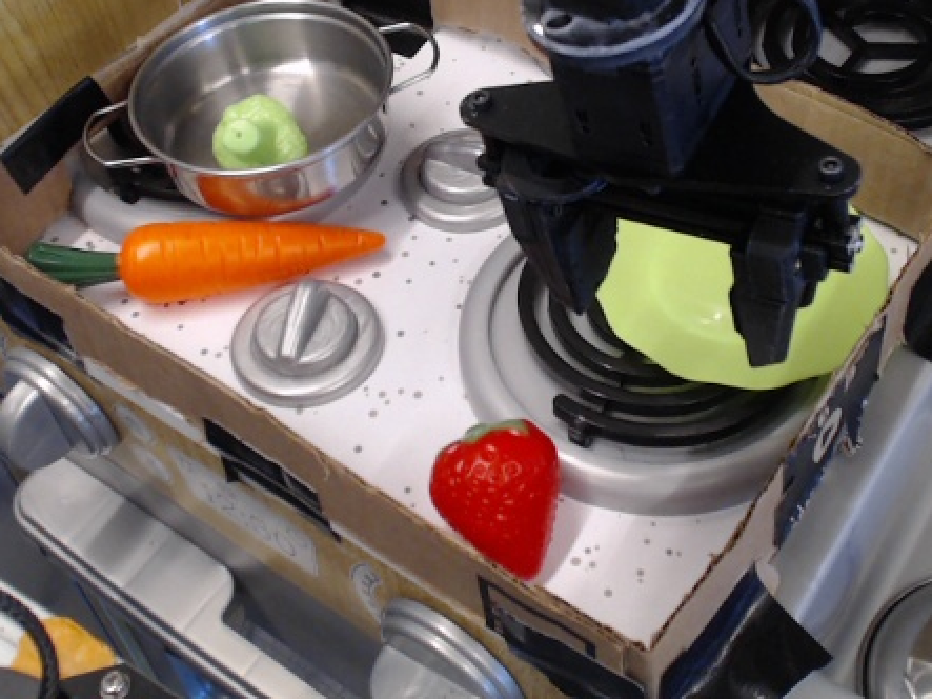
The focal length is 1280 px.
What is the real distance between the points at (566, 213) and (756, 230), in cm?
5.8
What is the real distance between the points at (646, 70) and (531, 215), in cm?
6.9
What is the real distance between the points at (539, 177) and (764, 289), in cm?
6.4
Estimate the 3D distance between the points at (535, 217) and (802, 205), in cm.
6.9
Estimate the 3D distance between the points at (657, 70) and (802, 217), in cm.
5.2
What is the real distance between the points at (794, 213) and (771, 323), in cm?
3.3
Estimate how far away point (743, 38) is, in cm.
30.6
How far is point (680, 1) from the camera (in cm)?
26.2
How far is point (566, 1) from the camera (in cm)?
26.5
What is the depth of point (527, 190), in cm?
32.1
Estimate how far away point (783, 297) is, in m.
0.299
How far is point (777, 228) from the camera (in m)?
0.292
